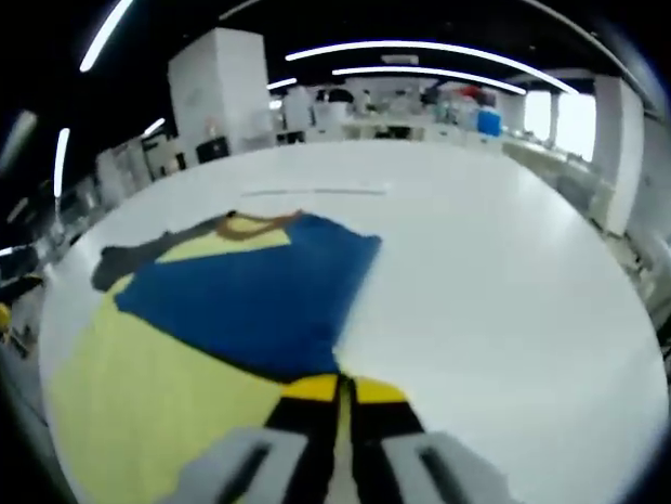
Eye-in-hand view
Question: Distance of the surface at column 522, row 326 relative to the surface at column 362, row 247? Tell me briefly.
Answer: Roughly 15.7 cm in a straight line.

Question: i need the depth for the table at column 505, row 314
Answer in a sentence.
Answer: It's about 13.2 cm away.

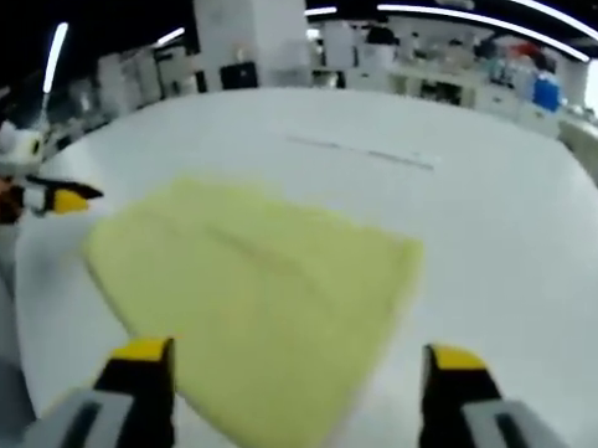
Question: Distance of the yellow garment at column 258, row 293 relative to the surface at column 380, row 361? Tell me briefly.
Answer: Roughly 11.0 cm in a straight line.

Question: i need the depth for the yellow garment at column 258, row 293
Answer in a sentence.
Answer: It's about 20.7 cm away.

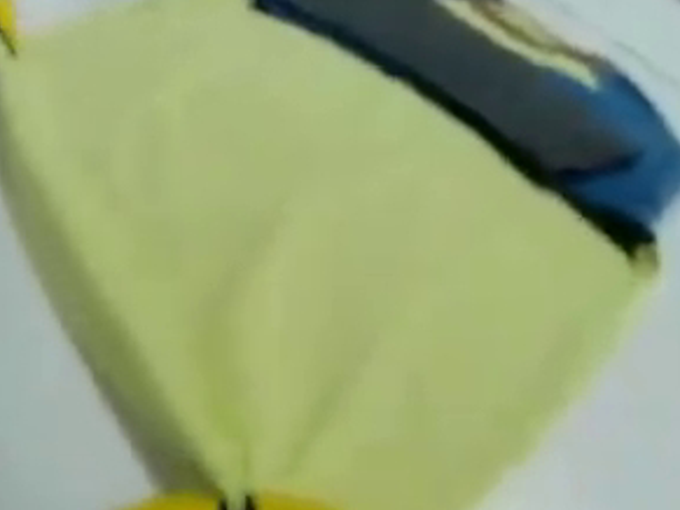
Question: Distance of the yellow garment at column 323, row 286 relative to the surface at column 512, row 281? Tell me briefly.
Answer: Roughly 6.8 cm in a straight line.

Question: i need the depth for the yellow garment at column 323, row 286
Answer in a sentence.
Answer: It's about 15.4 cm away.

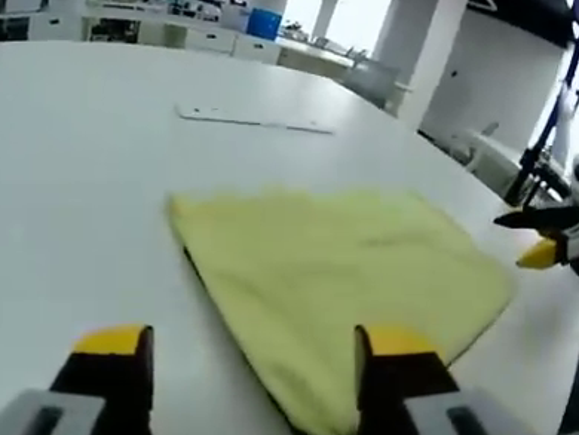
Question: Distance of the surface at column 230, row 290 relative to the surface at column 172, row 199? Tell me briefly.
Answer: Roughly 10.5 cm in a straight line.

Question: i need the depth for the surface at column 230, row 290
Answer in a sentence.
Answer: It's about 19.7 cm away.

